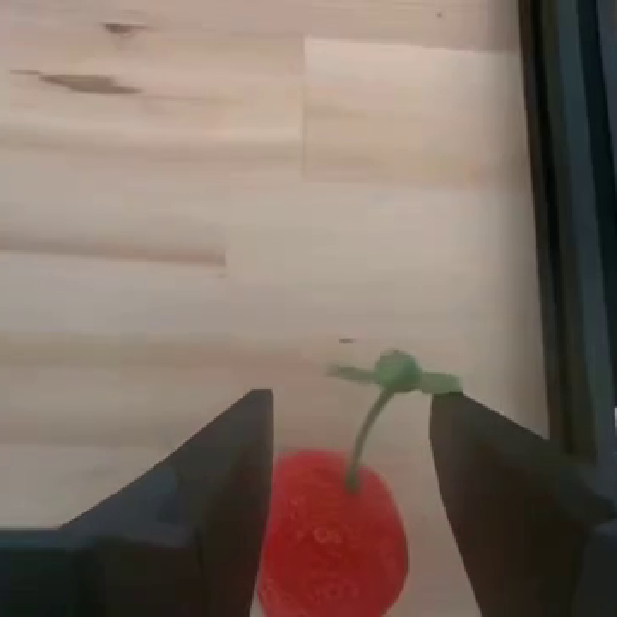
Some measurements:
Input: sideways offset the small red ball vs gripper
(Unit: inches)
Output: 0.2 inches to the left
Input: sideways offset the green stem vs gripper
(Unit: inches)
Output: 0.5 inches to the right
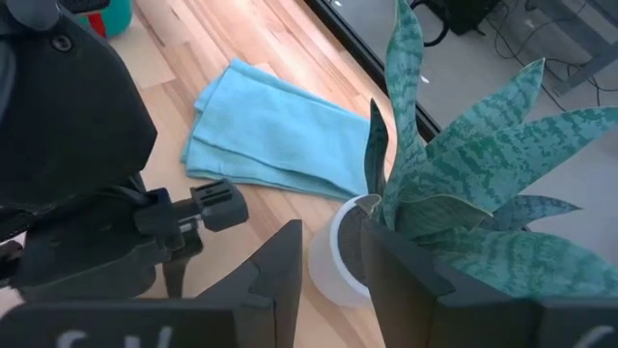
Input: sideways offset the light blue cloth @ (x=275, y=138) vs gripper
(Unit: inches)
Output: 1.8 inches to the left
